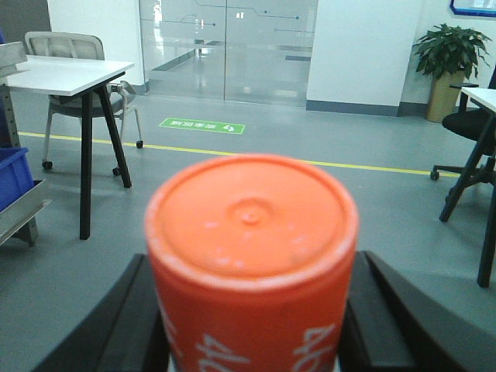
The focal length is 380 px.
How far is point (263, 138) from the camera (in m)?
3.281
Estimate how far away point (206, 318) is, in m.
0.071
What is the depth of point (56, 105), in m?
2.345
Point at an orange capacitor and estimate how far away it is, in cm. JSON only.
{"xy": [252, 232], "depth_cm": 7.6}
